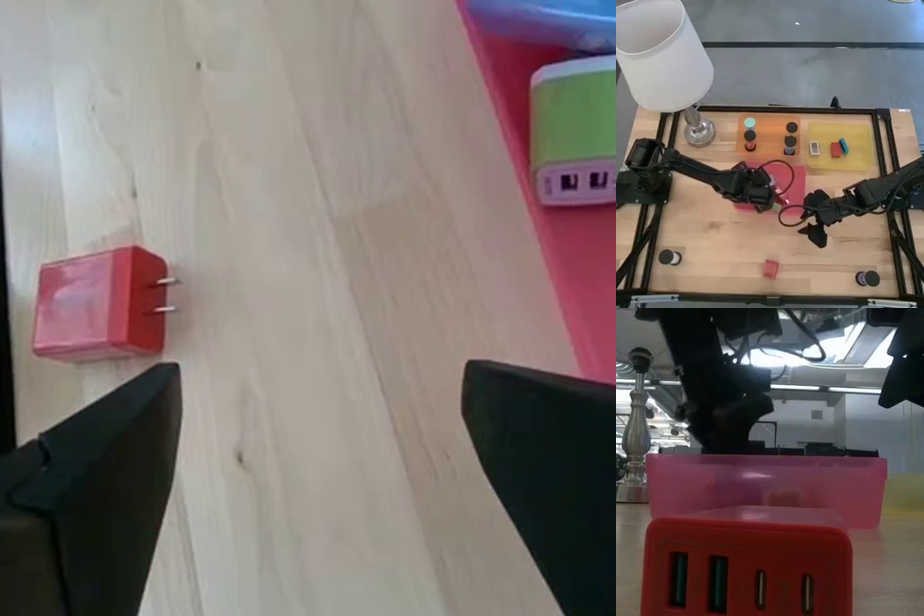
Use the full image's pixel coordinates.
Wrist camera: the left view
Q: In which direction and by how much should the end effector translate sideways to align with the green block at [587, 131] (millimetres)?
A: right by 89
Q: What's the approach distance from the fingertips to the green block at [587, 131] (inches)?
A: 3.9
